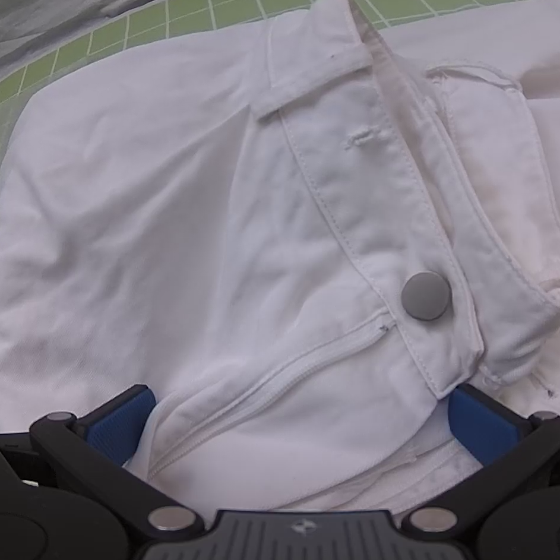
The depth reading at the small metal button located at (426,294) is 5 in.
